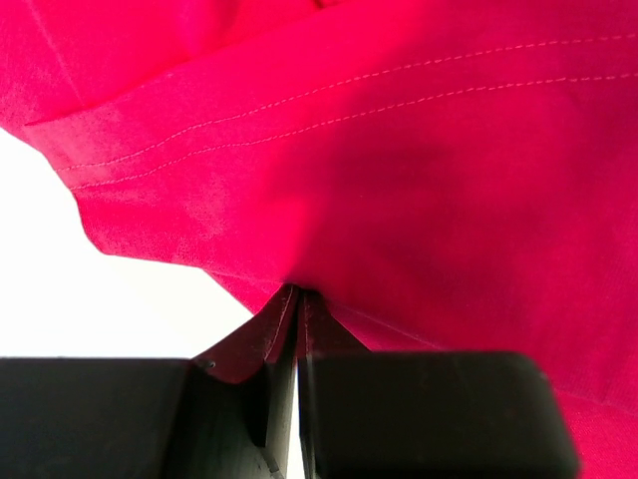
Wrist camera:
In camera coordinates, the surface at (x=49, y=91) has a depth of 143 mm.
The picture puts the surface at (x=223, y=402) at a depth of 39 mm.
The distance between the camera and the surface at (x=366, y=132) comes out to 113 mm.
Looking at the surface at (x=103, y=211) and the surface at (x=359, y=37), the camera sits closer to the surface at (x=359, y=37).
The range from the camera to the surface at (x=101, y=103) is 138 mm.
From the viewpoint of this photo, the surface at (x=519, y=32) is 91 mm away.
